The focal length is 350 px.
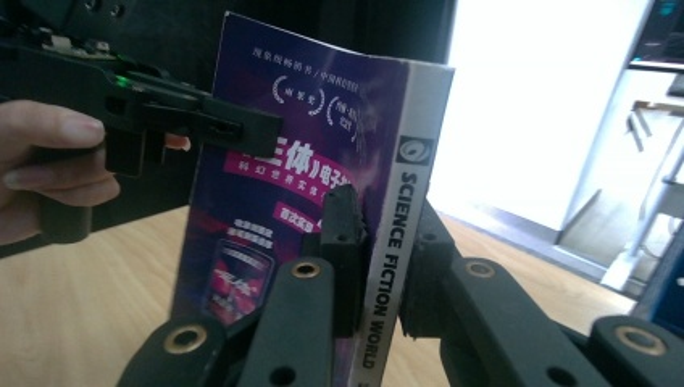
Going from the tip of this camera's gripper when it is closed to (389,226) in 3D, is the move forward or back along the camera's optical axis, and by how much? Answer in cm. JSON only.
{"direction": "back", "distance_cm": 4.3}

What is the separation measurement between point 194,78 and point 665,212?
6.057ft

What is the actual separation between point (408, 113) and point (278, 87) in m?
0.13

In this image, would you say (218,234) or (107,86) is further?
(218,234)

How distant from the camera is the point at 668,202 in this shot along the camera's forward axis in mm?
1366

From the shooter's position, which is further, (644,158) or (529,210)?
(644,158)

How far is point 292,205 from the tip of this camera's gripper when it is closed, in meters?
0.08

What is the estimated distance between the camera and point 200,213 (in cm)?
20.5

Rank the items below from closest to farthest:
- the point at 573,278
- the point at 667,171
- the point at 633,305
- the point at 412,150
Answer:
1. the point at 412,150
2. the point at 633,305
3. the point at 573,278
4. the point at 667,171

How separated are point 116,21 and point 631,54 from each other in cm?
174.4

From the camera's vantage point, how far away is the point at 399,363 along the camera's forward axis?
0.31m

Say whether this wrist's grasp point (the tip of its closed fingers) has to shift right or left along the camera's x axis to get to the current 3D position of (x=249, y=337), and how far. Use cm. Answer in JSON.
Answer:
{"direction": "left", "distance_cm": 2.5}

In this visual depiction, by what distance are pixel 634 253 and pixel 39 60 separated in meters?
1.98

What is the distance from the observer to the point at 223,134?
177 mm

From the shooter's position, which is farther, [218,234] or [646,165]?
[646,165]

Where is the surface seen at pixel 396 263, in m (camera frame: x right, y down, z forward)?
(0.011, 0.014, 0.072)

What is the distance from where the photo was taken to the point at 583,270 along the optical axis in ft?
4.70

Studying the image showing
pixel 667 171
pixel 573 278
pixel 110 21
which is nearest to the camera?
pixel 110 21

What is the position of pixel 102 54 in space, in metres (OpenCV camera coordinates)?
(-0.127, -0.074, 0.184)

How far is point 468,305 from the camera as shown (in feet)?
0.20

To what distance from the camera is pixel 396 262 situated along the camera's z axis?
0.235 feet

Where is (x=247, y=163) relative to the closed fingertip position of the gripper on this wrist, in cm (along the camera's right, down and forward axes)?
(-6.0, -2.2, 7.8)

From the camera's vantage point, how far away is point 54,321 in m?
0.33

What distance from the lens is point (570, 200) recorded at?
159.5cm

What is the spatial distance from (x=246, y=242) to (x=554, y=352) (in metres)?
0.17

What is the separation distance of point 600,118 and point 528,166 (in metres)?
0.35

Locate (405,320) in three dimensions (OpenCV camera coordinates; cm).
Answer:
(1.4, 2.8, 7.8)
